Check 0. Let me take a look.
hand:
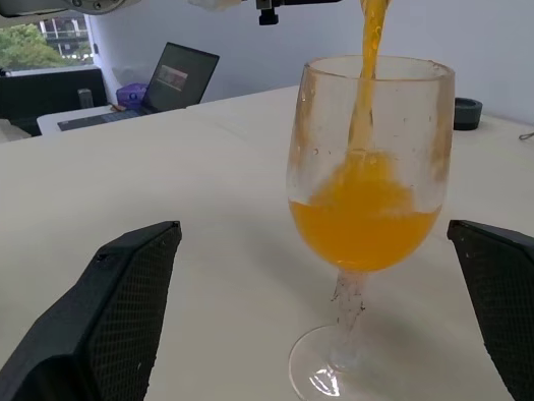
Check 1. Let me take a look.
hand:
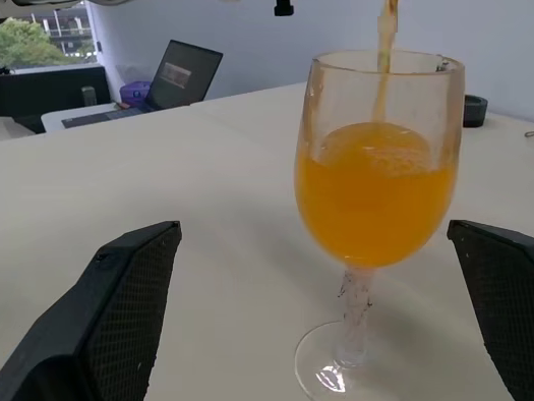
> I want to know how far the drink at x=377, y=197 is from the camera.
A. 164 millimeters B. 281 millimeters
A
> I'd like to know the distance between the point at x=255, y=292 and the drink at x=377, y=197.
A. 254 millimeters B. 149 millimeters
B
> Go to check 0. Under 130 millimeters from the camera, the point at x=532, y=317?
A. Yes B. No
A
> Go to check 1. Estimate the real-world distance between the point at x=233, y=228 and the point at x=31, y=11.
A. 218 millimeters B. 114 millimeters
A
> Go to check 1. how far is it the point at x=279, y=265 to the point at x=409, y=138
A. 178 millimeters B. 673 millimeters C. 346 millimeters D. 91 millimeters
A
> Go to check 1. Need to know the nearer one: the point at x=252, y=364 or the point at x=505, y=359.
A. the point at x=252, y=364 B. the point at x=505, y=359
B
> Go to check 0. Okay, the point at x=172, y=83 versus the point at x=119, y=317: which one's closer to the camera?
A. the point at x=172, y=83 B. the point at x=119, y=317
B
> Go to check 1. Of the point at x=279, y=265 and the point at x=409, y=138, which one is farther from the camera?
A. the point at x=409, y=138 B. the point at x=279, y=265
B
